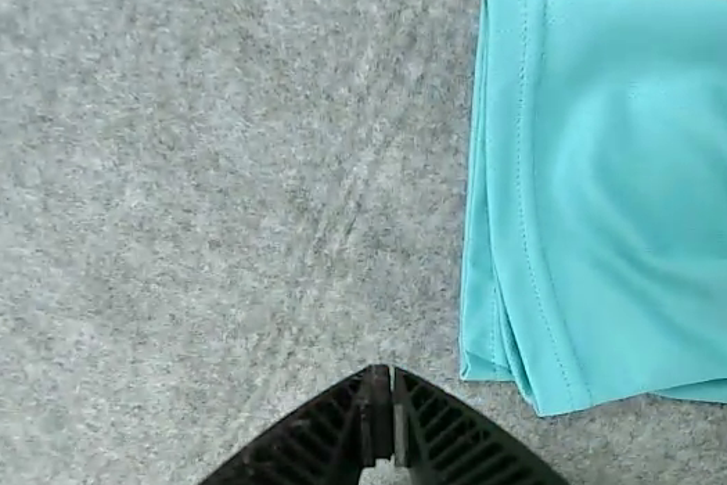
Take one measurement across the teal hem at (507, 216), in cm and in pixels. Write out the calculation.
Actual size: about 13.9 cm
Endpoints: (483, 5), (528, 399)
Size in the image = sqrt((528 - 483)^2 + (399 - 5)^2) = 397 px
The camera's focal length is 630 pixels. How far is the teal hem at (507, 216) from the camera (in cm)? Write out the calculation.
Distance from the camera = focal length * actual size / size in the image = 630 * 13.9 / 397 = 22.1 cm
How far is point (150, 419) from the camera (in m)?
0.250
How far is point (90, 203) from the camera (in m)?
0.231
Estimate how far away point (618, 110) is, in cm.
21.8
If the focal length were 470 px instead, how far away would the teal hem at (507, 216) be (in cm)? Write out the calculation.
Distance from the camera = focal length * actual size / size in the image = 470 * 13.9 / 397 = 16.5 cm
